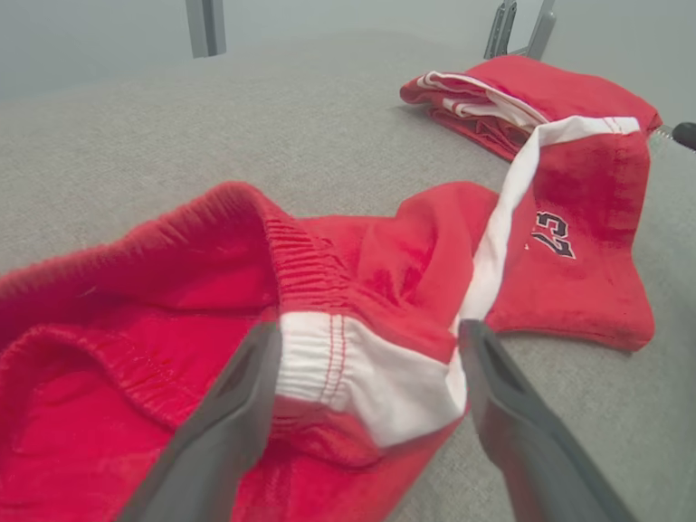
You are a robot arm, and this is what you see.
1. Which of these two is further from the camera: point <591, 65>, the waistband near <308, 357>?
Point <591, 65>.
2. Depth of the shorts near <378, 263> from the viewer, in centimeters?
16.1 cm.
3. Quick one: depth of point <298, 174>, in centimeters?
26.9 cm.
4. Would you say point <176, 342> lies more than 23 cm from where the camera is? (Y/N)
N.
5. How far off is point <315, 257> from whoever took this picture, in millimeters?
137 mm.
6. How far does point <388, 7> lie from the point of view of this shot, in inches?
39.7 in.
